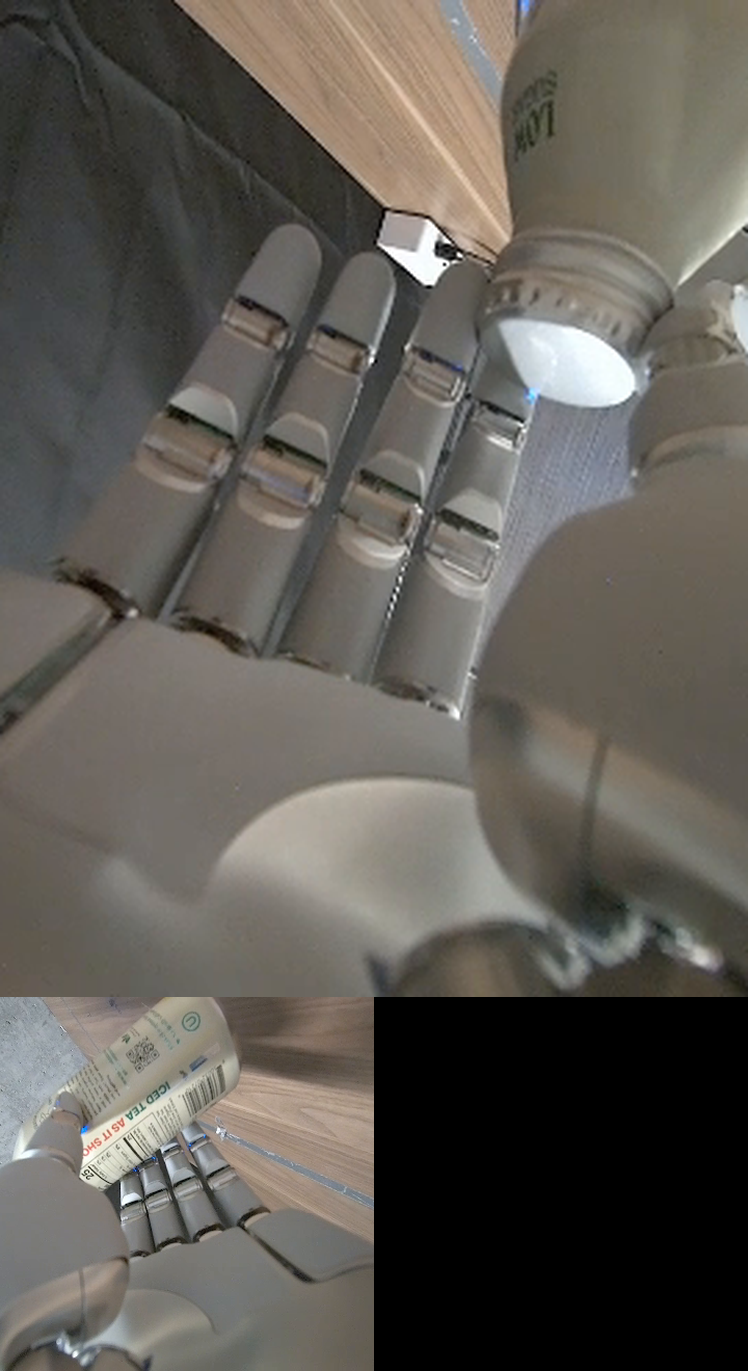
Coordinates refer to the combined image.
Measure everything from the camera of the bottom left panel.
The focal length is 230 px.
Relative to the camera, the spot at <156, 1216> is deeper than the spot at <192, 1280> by five centimetres.
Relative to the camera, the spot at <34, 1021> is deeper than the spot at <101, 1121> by fifty-two centimetres.
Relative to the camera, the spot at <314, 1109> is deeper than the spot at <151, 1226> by twelve centimetres.
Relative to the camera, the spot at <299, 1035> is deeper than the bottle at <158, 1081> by eight centimetres.
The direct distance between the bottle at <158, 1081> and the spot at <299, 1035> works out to fourteen centimetres.
